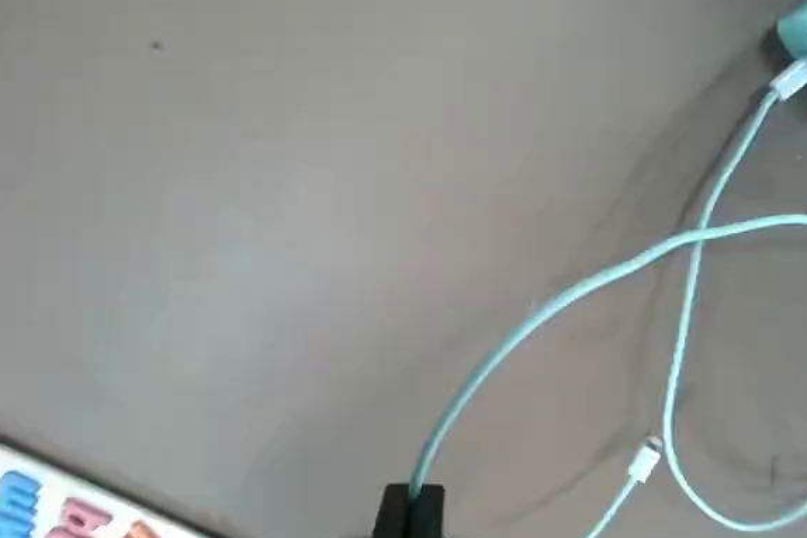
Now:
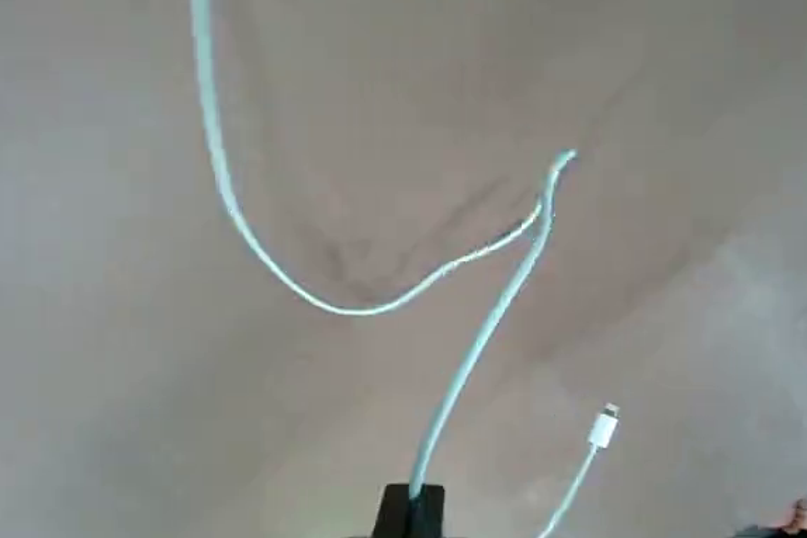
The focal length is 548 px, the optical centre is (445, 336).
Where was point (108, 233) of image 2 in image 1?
[516, 439]
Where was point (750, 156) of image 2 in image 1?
out of view
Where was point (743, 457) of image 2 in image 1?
out of view
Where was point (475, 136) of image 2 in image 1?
out of view
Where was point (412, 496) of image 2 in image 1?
on the gripper
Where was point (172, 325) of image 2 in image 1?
[556, 531]
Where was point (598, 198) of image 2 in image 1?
out of view
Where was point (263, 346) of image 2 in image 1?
out of view
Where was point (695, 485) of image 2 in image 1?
out of view
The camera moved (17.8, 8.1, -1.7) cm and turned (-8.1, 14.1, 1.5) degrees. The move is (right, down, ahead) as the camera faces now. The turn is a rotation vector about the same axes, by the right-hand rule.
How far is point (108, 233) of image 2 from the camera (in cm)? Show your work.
In image 1: (516, 439)
Lens distortion: small
Without the rotation = (516, 439) rotated by (8.1, -14.1, -1.5) degrees = (382, 360)
Disparity in x = 382 - 108 = 274 px
Pixels from centre = 382 - 445 = -63 px
Depth = (focal length * move right - pixels from centre * move ahead) / disparity = (548 * 17.8 - (-63) * (-1.7)) / 274 = (9754.4 - 107.1) / 274 = 9647.3 / 274 = 35.2 cm
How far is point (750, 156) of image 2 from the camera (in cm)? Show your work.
In image 1: out of view, so can't triangulate
Depth ≈ 37.2 cm
